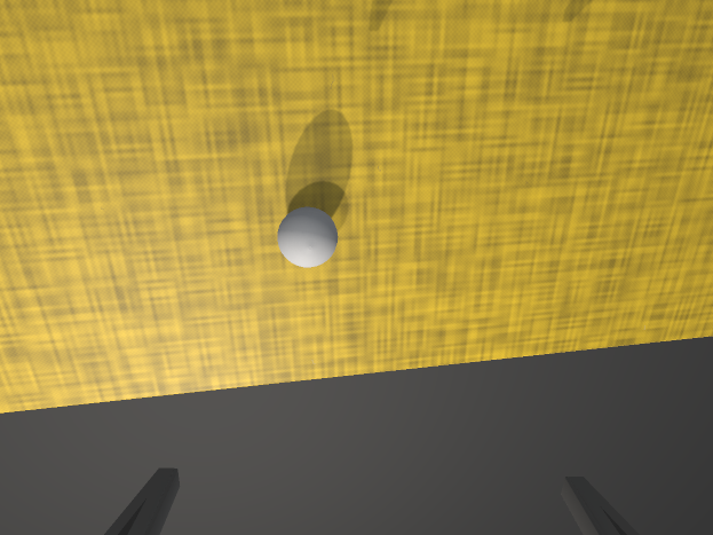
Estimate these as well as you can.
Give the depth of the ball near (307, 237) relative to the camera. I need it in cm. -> 28.2 cm
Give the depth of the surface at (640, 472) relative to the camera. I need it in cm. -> 188.1 cm
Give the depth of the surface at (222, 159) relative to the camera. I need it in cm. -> 29.2 cm
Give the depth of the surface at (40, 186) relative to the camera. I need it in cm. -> 27.9 cm
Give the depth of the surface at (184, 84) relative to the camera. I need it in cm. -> 27.1 cm
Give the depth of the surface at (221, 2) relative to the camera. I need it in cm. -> 25.8 cm
